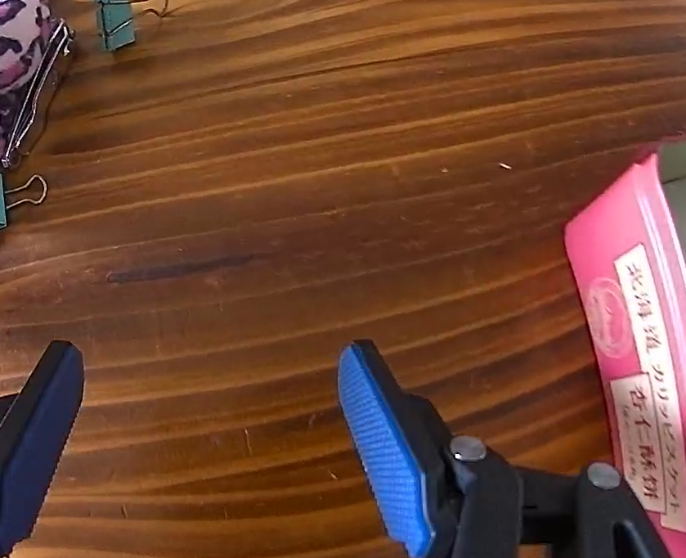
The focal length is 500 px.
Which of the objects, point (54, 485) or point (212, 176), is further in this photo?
point (212, 176)

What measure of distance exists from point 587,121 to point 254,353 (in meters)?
0.17

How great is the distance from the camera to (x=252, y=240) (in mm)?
173

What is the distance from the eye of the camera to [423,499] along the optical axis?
0.08 m

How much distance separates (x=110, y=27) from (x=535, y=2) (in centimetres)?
20.9

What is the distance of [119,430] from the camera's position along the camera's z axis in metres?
0.15

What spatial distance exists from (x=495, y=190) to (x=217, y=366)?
120 mm

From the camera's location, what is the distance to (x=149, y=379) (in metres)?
0.16

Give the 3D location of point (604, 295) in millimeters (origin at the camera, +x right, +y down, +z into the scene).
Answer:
(93, 8, 161)

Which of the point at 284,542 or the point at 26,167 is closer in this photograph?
the point at 284,542

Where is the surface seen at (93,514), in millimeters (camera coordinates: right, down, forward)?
(-78, 83, 142)

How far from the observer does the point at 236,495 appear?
0.15 meters

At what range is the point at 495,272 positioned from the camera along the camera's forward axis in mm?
178

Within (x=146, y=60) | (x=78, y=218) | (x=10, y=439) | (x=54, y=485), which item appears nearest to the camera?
(x=10, y=439)

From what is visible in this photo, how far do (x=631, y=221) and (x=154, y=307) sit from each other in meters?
0.16

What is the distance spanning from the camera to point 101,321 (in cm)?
15.9

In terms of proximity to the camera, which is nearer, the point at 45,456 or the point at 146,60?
the point at 45,456

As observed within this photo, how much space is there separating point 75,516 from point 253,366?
0.08 m

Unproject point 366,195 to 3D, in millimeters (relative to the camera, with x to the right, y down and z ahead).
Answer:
(9, -30, 181)

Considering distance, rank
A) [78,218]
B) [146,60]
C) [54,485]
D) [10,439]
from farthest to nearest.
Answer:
1. [146,60]
2. [78,218]
3. [54,485]
4. [10,439]

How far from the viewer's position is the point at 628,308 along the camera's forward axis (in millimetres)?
148

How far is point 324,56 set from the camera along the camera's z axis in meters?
0.20

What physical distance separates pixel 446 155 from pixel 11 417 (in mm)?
168
